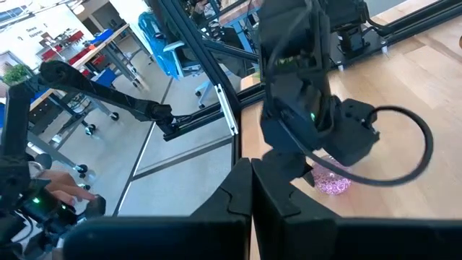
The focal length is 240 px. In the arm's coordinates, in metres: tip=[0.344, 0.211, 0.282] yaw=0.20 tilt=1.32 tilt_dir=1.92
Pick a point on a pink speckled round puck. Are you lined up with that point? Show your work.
Pink speckled round puck: pixel (333, 184)
Going straight down, the gripper lands: below the picture
Error right in the picture ≈ 0.021 m
Error up in the picture ≈ 0.166 m
Picture right, in the arm's axes = (cos(yaw), sin(yaw)) = (cos(0.20), sin(0.20)) = (0.980, 0.199)
Picture up, in the arm's axes = (-sin(yaw), cos(yaw)) = (-0.199, 0.980)
Move = error right * picture right + error up * picture up = 0.021 * (0.980, 0.199) + 0.166 * (-0.199, 0.980) = (-0.012, 0.167) m
Goal = tip + move = (0.344, 0.211) + (-0.012, 0.167) = (0.332, 0.378) m
Distance to move = sqrt((-0.012)^2 + 0.167^2) = 0.167 m
Lined up (within 0.02 m)? 0.167 >= 0.02, so no
